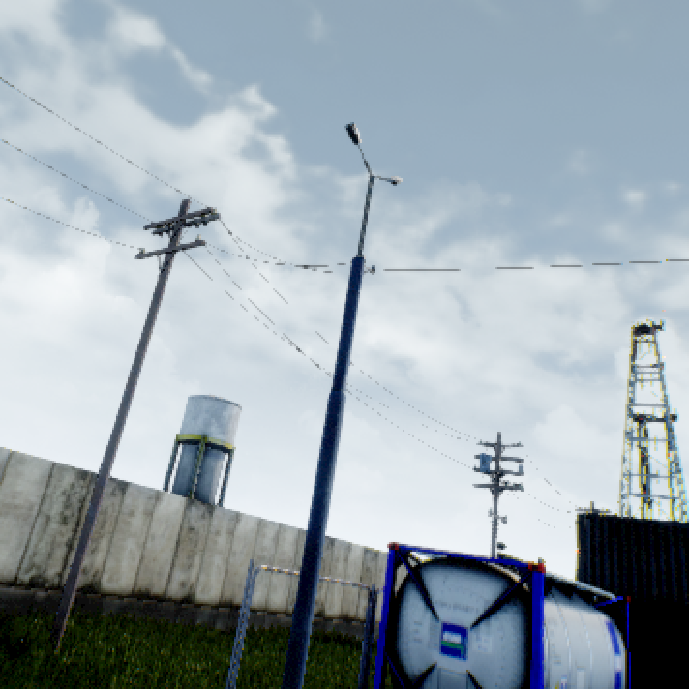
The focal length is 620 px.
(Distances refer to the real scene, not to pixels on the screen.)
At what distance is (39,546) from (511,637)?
11.4m

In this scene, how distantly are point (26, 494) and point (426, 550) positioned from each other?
9982 millimetres

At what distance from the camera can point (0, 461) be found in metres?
14.9

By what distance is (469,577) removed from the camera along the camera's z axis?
11.9 meters

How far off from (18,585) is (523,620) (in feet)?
38.4

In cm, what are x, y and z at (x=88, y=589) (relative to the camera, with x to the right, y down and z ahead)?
(-690, 648, 1676)

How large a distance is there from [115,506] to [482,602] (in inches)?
422

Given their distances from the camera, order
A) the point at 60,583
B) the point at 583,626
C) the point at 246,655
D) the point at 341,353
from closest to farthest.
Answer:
the point at 341,353 < the point at 583,626 < the point at 246,655 < the point at 60,583

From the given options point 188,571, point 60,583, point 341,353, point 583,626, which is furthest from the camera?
point 188,571

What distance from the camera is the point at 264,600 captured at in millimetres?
22615

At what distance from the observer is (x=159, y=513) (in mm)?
18881

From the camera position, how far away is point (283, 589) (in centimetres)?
2353

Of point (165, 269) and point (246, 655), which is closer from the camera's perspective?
point (165, 269)

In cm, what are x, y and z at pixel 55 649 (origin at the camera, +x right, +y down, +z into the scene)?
(-506, 525, 1096)

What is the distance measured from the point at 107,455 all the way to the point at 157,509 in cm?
694

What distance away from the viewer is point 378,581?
29082mm

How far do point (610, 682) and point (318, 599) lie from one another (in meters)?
13.0

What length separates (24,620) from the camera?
1286 centimetres

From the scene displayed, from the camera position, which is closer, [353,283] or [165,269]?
[353,283]

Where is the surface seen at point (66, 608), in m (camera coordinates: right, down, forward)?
(-5.16, 4.83, 11.58)

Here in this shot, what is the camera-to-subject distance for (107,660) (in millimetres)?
10463

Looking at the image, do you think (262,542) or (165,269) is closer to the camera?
(165,269)

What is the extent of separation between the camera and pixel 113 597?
17.4 metres
